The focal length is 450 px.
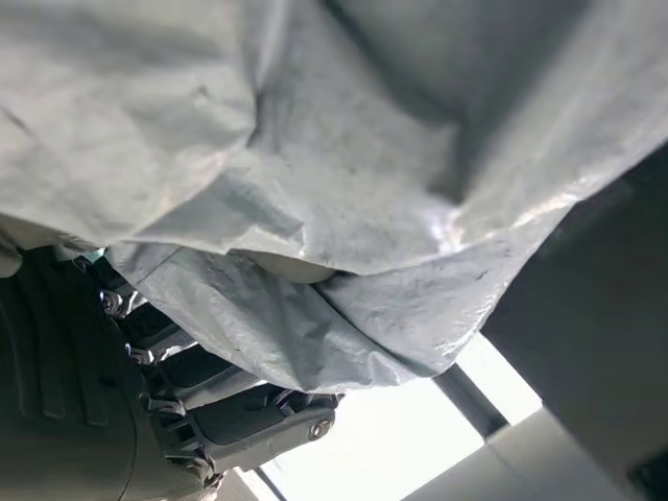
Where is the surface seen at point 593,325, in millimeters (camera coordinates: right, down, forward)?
(129, 37, 232)

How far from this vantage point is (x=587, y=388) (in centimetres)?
23.8

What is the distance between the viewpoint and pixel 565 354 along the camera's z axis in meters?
0.24

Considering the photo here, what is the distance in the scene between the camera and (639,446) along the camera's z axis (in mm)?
236

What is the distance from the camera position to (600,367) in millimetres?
235

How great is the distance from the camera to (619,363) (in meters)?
0.23

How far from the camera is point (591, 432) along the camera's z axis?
241 millimetres

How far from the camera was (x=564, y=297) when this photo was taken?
9.19 inches

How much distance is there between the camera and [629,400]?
0.23 meters

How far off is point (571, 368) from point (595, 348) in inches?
0.62

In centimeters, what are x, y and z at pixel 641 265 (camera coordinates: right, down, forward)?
(14.5, 0.7, 22.3)

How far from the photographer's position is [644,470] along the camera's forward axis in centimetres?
23.7

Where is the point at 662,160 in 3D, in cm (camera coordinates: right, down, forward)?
(14.7, -4.1, 21.3)
